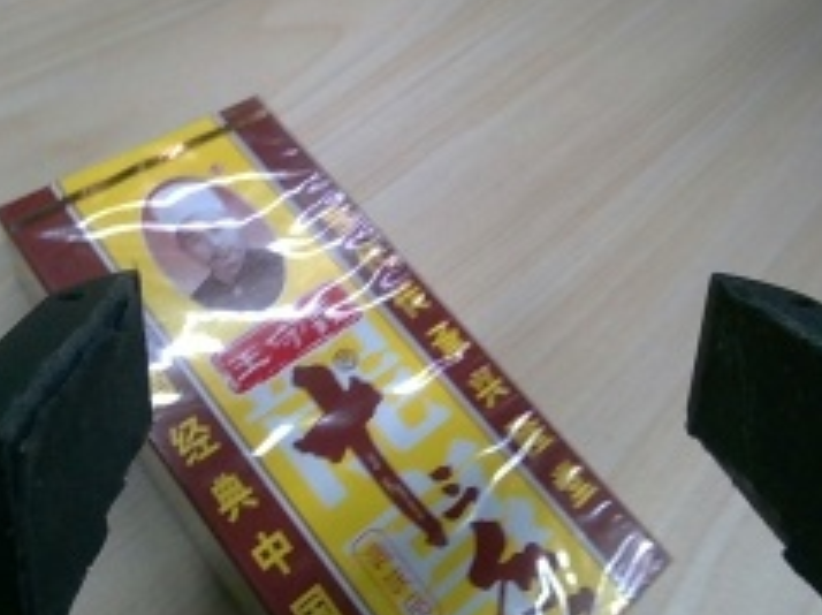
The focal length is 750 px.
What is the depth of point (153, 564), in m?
0.13
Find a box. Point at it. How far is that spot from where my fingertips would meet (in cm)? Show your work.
Where the fingertips would meet: pixel (424, 312), depth ≈ 11.2 cm
Box: pixel (440, 554), depth ≈ 11.7 cm
Ahead = object depth - fingertip depth = 11.7 - 11.2 = 0.5 cm
Right of the fingertips ≈ 0.3 cm
Down from the fingertips ≈ 3.8 cm
Distance = √(ahead² + right² + down²) = √(0.5² + 0.3² + 3.8²) = 3.8 cm
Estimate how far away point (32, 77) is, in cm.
18.3
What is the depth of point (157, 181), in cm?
14.5
